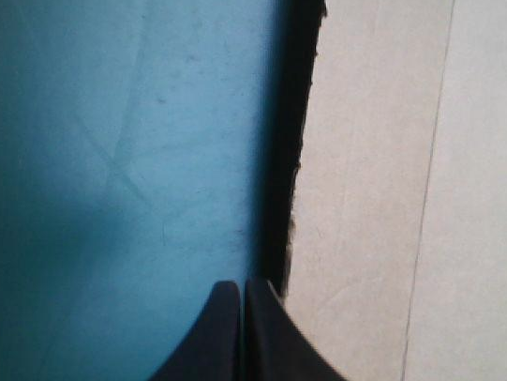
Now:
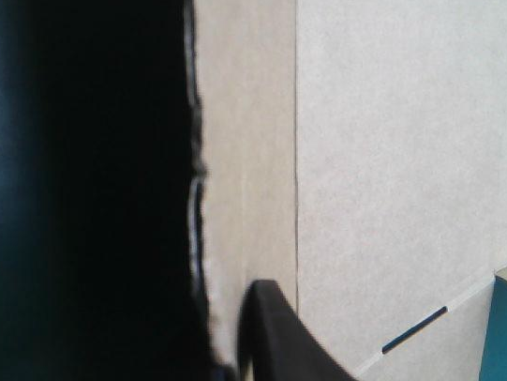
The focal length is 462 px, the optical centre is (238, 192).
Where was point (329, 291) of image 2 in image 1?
[429, 321]
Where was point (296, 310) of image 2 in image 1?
[404, 322]
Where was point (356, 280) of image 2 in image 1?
[451, 323]
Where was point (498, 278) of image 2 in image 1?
out of view
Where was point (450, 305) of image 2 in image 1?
out of view
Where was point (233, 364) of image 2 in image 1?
on the gripper
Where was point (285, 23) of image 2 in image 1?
[427, 141]
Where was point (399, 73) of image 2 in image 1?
[501, 187]
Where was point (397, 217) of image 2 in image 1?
[490, 289]
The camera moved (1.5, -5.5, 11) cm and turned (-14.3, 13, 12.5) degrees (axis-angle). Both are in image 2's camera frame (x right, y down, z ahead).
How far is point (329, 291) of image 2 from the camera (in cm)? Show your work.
In image 1: (429, 321)
Lens distortion: small
With the camera's turn undone = (429, 321) rotated by (14.3, -13, -12.5) degrees = (321, 169)
Shift in y = 169 − 291 = -122 px
Pixels from centre = 169 − 192 = -23 px
Depth = (focal length × move down − pixels from centre × move ahead) / shift = (462 × (-5.5) − (-23) × 11) / (-122) = (-2541 − (-253)) / (-122) = -2288 / (-122) = 18.8 cm
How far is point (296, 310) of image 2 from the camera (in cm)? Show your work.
In image 1: (404, 322)
Lens distortion: small
With the camera's turn undone = (404, 322) rotated by (14.3, -13, -12.5) degrees = (300, 176)
Shift in y = 176 − 310 = -134 px
Pixels from centre = 176 − 192 = -16 px
Depth = (focal length × move down − pixels from centre × move ahead) / shift = (462 × (-5.5) − (-16) × 11) / (-134) = (-2541 − (-176)) / (-134) = -2365 / (-134) = 17.6 cm
